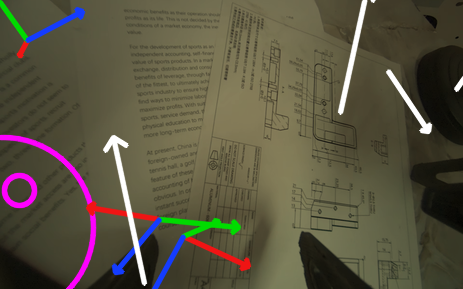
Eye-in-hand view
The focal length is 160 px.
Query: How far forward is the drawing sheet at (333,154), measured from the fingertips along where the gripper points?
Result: Approx. 2.5 inches.
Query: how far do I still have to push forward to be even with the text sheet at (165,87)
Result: Approx. 2.3 inches.
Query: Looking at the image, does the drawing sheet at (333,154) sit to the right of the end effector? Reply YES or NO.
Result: YES.
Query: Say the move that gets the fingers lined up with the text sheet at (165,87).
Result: 1.6 inches left; 2.9 inches up.
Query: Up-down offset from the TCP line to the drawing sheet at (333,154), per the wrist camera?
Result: 0.9 inches up.
